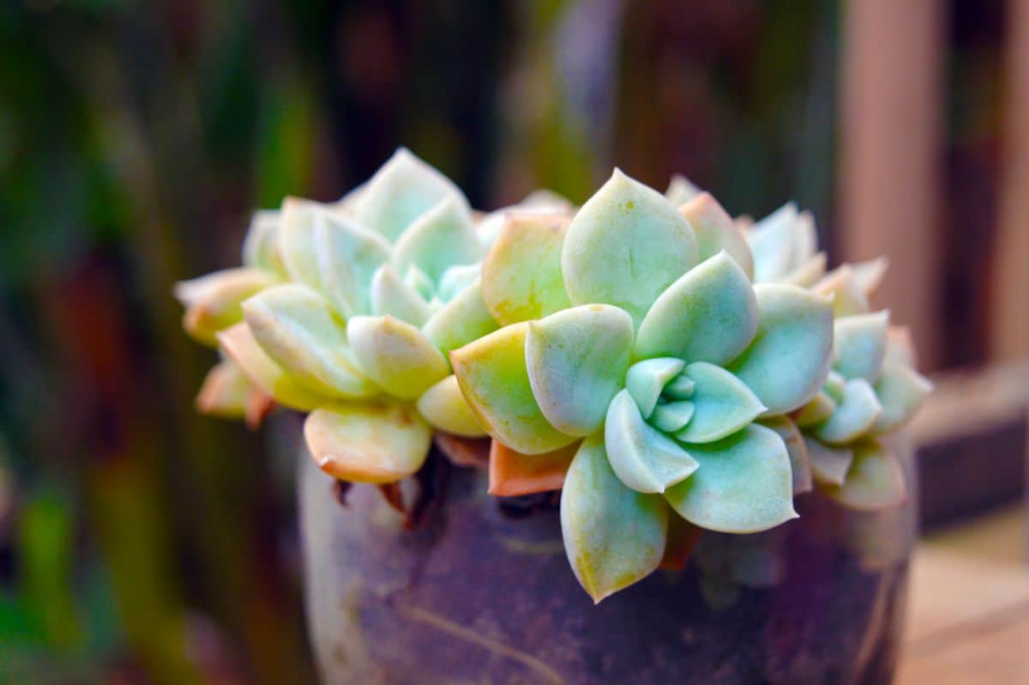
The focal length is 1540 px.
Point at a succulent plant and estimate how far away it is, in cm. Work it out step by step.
Position in the image: (567, 354)
Edge pixels: (176, 293), (917, 406)
Size in pixels = sqrt((917 - 176)^2 + (406 - 293)^2) = 750 px
Real size: about 14.9 cm
Depth = focal length * real size / size in pixels = 1540 * 14.9 / 750 = 30.6 cm
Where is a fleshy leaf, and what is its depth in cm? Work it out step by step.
Position in the image: (608, 524)
Edge pixels: (583, 442), (627, 586)
Size in pixels = sqrt((627 - 583)^2 + (586 - 442)^2) = 151 px
Real size: about 2.8 cm
Depth = focal length * real size / size in pixels = 1540 * 2.8 / 151 = 28.6 cm
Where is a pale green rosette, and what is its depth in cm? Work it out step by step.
Position in the image: (645, 372)
Edge pixels: (577, 215), (713, 530)
Size in pixels = sqrt((713 - 577)^2 + (530 - 215)^2) = 343 px
Real size: about 6.5 cm
Depth = focal length * real size / size in pixels = 1540 * 6.5 / 343 = 29.2 cm
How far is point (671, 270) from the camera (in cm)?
30.0
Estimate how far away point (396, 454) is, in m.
0.31
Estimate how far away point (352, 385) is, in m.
0.32
